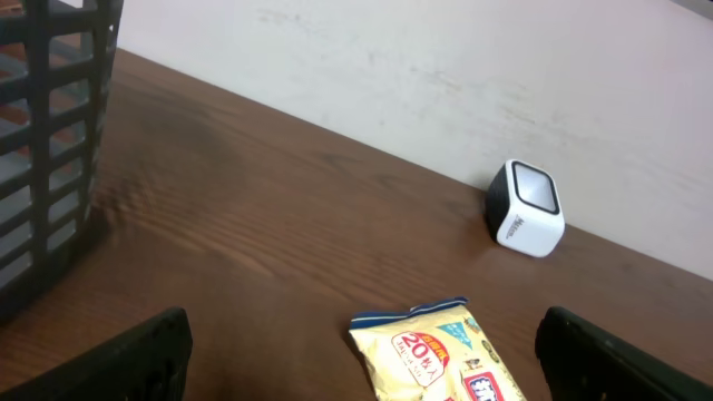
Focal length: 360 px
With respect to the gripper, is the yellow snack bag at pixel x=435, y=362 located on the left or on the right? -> Right, I think.
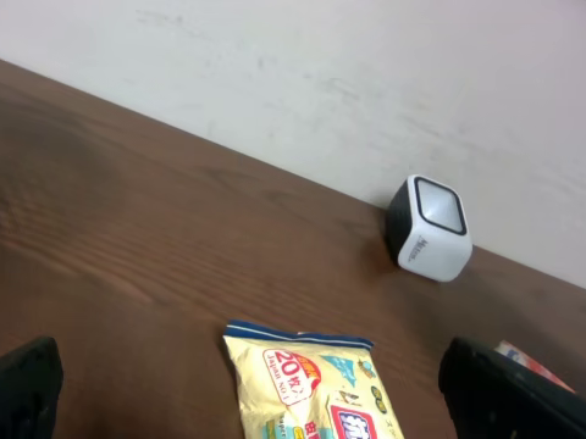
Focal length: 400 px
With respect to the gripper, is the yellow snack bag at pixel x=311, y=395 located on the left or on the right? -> Right, I think.
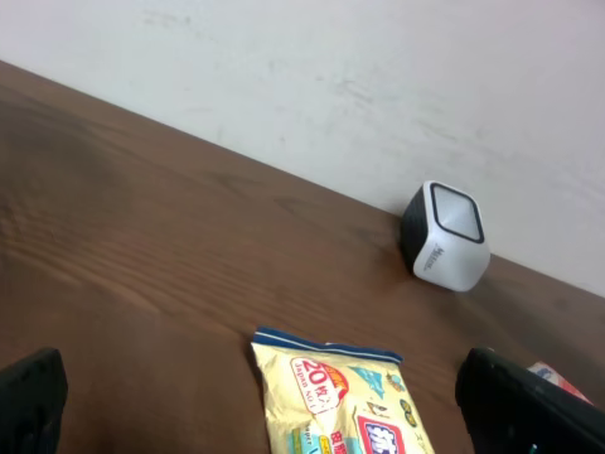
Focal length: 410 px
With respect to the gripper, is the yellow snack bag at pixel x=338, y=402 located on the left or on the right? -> Right, I think.
